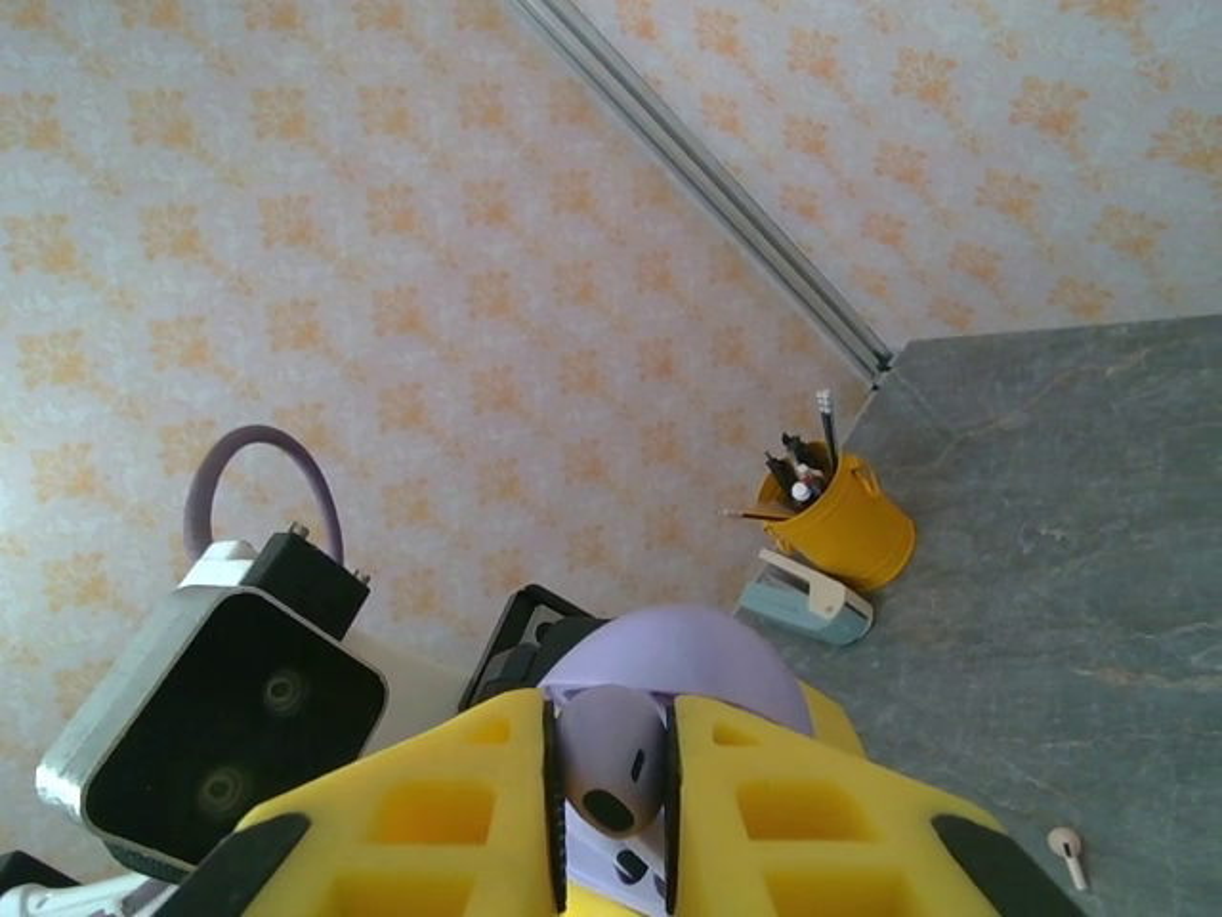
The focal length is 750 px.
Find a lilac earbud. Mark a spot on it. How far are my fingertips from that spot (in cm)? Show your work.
Where the fingertips would meet: at (621, 733), depth ~ 9.3 cm
Lilac earbud: at (608, 730), depth ~ 8.5 cm
Ahead = object depth - fingertip depth = 8.5 - 9.3 = -0.8 cm
Right of the fingertips ~ -0.2 cm
Down from the fingertips ~ -0.3 cm
Total distance = sqrt(ahead**2 + right**2 + down**2) = sqrt((-0.8)**2 + (-0.2)**2 + (-0.3)**2) = 0.9 cm
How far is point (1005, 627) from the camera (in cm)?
55.4
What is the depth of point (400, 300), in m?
0.72
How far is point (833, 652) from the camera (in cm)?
66.9
